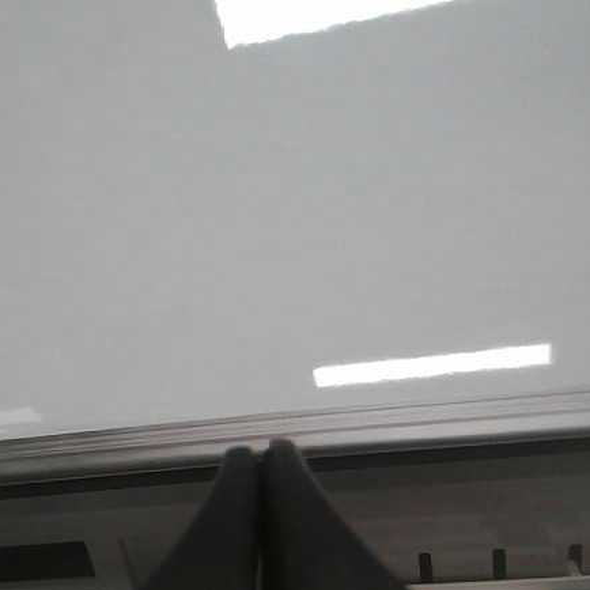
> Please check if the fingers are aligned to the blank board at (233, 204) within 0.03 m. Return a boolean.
true
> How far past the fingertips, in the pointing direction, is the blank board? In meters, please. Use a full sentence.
In the gripper's forward direction, the gap from the tips to the blank board measures 0.22 m.
